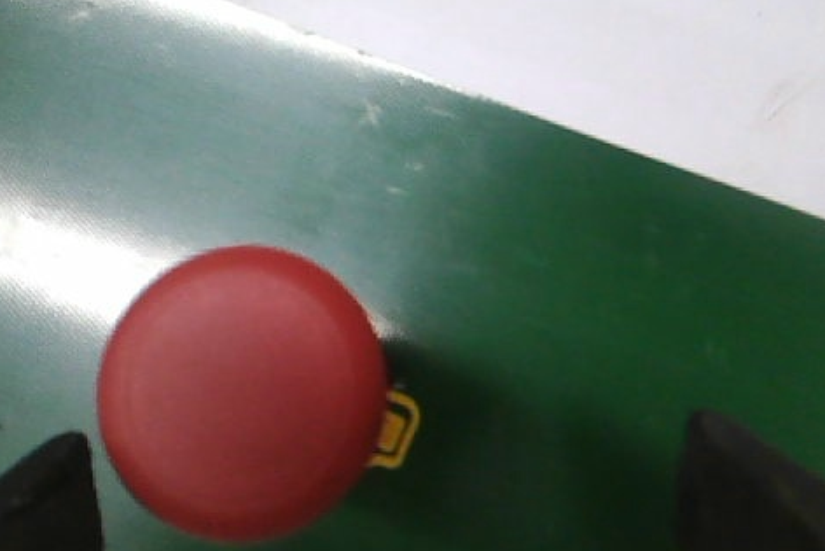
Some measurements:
Tell me the sideways distance I'd have to cover to line up with the red button near (243, 389). Reply in plain English.
About 19 mm left.
To aim the TCP right at the red button near (243, 389), is that up or down in the image? Reply in plain English.
Up, in its own frame.
